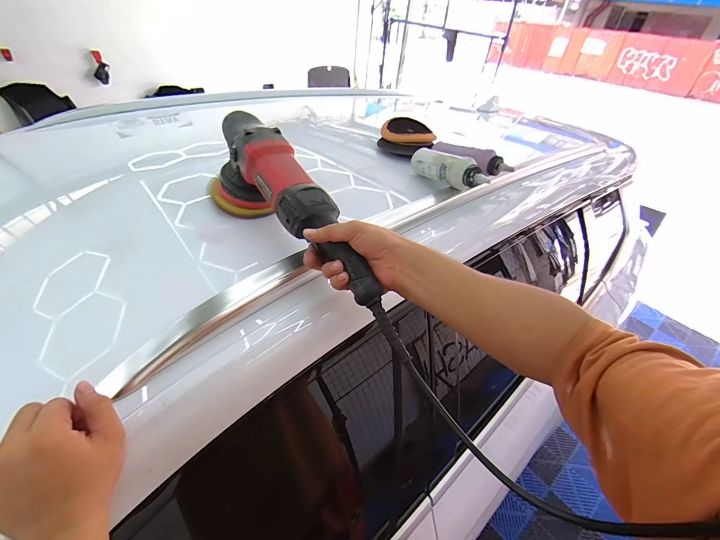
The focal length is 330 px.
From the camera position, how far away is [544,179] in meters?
2.17

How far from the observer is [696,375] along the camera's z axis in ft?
0.83

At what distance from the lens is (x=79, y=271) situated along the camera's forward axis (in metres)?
1.24

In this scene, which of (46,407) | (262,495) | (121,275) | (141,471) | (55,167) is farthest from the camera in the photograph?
(55,167)

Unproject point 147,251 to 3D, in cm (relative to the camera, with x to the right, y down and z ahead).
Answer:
(-90.1, -7.9, 141.7)

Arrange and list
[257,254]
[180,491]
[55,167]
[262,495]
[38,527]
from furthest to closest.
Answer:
[55,167] > [257,254] > [262,495] > [180,491] > [38,527]

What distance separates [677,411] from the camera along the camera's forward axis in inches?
9.15

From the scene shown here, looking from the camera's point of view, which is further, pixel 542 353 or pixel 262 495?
pixel 262 495

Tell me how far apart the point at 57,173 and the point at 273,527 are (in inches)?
98.27

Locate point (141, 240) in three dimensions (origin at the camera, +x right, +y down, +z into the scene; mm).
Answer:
(-970, -132, 1482)

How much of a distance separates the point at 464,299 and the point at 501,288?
0.140 ft

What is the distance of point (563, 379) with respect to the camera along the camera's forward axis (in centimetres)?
34.7

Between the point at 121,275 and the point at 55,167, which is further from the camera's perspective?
the point at 55,167

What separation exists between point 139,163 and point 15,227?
35.85 inches

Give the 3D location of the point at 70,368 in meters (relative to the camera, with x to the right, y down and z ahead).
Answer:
(-0.778, 0.264, 0.898)

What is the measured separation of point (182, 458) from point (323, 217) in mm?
349

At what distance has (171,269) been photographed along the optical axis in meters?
1.32

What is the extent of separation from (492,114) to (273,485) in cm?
156.8

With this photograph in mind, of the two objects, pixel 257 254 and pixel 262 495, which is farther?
pixel 257 254

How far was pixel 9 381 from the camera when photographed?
1.16m

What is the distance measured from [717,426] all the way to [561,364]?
136 millimetres

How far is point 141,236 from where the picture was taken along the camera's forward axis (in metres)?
1.50

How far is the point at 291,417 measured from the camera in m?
0.71
